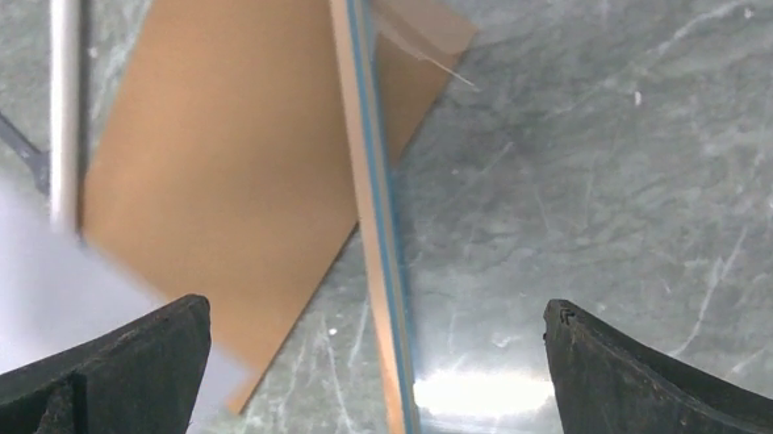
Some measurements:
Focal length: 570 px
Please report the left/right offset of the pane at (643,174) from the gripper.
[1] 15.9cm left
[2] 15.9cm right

2

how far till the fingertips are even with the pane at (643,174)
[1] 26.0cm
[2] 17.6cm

2

